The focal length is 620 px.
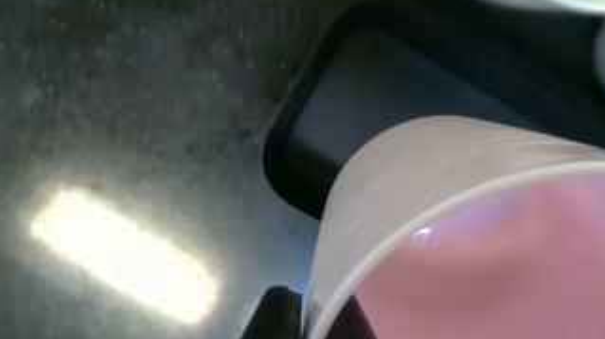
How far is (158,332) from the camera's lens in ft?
0.90

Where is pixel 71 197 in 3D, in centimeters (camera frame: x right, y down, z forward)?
(-10.2, 1.2, 26.6)

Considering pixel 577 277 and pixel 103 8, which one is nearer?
pixel 577 277

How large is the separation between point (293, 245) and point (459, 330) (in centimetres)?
12.6

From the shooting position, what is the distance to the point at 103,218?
0.880 feet

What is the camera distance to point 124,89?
10.32 inches

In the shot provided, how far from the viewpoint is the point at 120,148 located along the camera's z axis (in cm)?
26.5

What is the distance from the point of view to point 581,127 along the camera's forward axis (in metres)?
0.26

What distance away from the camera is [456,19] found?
0.26m

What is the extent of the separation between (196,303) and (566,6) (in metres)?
0.19

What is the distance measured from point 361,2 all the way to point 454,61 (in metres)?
0.05

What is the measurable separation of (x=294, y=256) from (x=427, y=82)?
9.5cm

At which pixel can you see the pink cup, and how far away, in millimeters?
[592,307], 142 millimeters

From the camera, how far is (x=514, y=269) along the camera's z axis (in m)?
0.16

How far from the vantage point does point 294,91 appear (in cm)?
26.4

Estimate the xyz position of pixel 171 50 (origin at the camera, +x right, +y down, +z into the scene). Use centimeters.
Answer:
(-5.7, -5.2, 26.1)

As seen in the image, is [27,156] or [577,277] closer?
[577,277]
